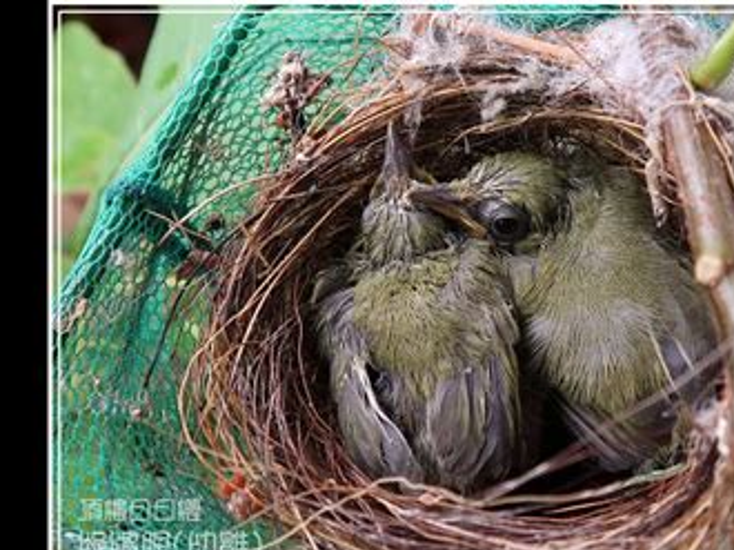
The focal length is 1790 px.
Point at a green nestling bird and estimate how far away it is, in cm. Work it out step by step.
Pixel: (421, 339)
Edges: (390, 130), (448, 486)
Span in pixels = √((448 - 390)² + (486 - 130)²) = 361 px
Physical span ≈ 6.2 cm
Depth = focal length × physical span / span in pixels = 1790 × 6.2 / 361 = 30.7 cm
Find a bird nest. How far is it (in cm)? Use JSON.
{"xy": [452, 132], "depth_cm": 32.4}
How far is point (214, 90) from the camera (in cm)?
29.9
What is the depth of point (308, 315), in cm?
32.2
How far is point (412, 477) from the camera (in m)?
0.304
